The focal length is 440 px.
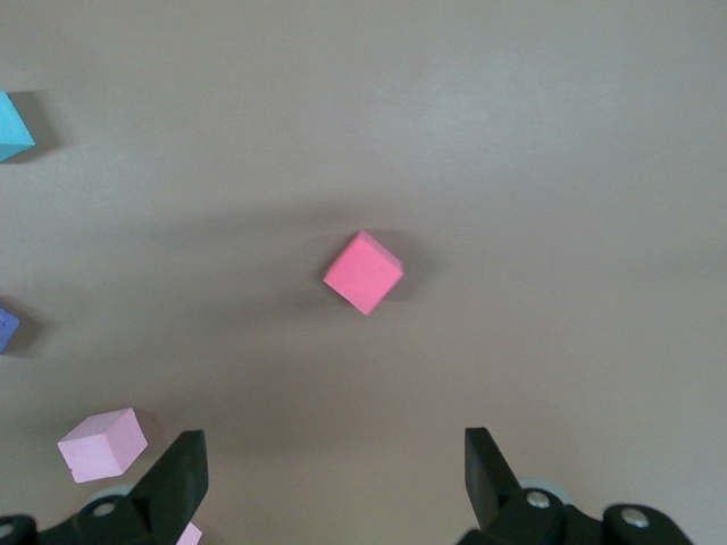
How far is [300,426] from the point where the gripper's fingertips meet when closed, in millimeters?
437

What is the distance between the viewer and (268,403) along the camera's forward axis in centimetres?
56.6

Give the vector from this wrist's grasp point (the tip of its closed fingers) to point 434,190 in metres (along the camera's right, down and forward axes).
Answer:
(0.086, -0.153, 0.325)

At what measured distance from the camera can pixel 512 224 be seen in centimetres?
49.2

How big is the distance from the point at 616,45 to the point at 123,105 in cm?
52.8

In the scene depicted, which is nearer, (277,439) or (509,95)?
(509,95)

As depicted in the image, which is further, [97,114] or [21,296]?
[21,296]

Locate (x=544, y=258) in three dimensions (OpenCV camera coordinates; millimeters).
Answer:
(203, -18, 499)

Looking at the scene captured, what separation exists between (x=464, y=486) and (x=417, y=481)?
6.2 cm

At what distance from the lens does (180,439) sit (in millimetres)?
141

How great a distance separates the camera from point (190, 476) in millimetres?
135

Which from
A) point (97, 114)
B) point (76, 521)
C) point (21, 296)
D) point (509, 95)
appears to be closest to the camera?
point (76, 521)

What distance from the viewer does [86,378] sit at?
0.57 meters

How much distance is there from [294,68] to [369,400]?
1.304 feet

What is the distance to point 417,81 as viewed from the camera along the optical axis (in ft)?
1.51

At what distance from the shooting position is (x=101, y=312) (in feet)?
1.80

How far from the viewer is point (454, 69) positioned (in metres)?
0.46

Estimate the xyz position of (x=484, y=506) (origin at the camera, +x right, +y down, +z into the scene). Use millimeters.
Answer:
(34, 67, 125)

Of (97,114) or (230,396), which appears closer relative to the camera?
(97,114)

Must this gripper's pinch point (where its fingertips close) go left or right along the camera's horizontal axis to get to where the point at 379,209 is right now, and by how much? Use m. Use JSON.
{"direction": "right", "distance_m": 0.026}

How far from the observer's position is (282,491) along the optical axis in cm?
59.9

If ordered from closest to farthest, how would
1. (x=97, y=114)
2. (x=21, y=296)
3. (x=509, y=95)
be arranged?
1. (x=509, y=95)
2. (x=97, y=114)
3. (x=21, y=296)

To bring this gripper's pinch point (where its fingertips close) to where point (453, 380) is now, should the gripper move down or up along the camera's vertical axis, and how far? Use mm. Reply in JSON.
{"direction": "down", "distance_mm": 72}

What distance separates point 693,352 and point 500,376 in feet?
0.74

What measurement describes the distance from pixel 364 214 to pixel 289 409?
0.885 ft

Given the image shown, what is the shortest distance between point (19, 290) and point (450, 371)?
54.9 cm

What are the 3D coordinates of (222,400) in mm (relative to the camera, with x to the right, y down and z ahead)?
(-187, 164, 569)
